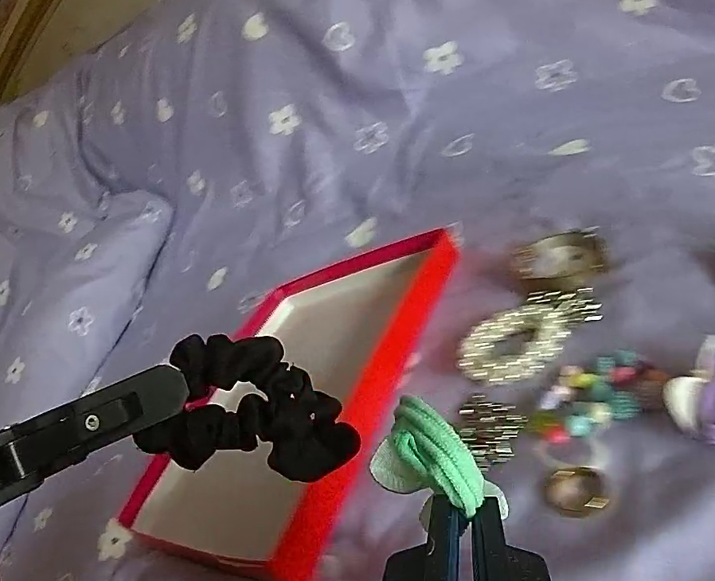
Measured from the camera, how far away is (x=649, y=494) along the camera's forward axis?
0.488ft

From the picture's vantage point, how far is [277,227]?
66.6cm

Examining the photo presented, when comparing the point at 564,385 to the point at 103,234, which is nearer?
the point at 564,385

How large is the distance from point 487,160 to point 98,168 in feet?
2.756

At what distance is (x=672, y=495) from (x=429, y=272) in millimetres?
230

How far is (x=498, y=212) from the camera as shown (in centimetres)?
39.5

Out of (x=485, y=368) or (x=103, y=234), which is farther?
(x=103, y=234)

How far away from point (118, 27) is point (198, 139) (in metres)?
0.509

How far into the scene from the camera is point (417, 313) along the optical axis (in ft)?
1.067

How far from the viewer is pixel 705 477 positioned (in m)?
0.139

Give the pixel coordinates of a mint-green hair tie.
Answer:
(442, 458)

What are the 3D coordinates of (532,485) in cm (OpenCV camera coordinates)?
(7.3, 8.2, 18.5)

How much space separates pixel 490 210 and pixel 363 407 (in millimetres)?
225

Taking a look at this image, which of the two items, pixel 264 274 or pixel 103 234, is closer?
pixel 264 274

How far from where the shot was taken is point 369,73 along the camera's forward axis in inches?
23.22

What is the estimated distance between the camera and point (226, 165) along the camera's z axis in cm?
75.1

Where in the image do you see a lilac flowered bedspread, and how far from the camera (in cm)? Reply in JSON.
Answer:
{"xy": [528, 73], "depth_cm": 50.5}

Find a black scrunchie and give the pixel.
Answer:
[257, 405]

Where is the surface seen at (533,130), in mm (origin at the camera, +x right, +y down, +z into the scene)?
(168, -168, 457)

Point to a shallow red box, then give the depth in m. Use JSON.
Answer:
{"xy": [322, 537], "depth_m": 0.215}

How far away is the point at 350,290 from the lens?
0.454 meters
